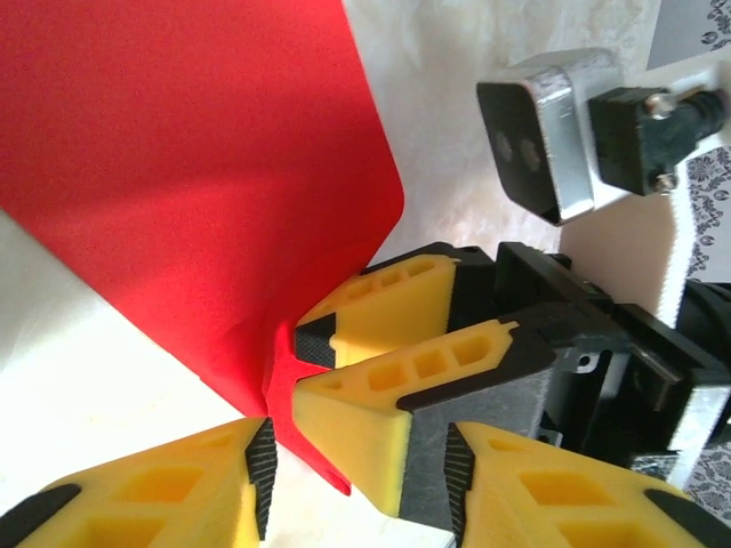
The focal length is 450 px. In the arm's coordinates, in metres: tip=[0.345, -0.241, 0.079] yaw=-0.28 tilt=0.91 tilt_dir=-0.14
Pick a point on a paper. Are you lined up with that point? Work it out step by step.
Paper: pixel (193, 147)
Going straight down, the gripper lands at: (190, 348)
Offset right in the picture ≈ 0.007 m
Offset up in the picture ≈ 0.056 m
Picture right, in the arm's axes = (cos(yaw), sin(yaw)) = (cos(-0.28), sin(-0.28)) = (0.961, -0.276)
Picture up, in the arm's axes = (-sin(yaw), cos(yaw)) = (0.276, 0.961)
Move = offset right × picture right + offset up × picture up = 0.007 × (0.961, -0.276) + 0.056 × (0.276, 0.961) = (0.022, 0.052) m
Target = tip + move = (0.345, -0.241) + (0.022, 0.052) = (0.367, -0.189) m
Distance to move = √(0.022² + 0.052²) = 0.056 m
Lined up (within 0.02 m)? 0.056 ≥ 0.02, so no
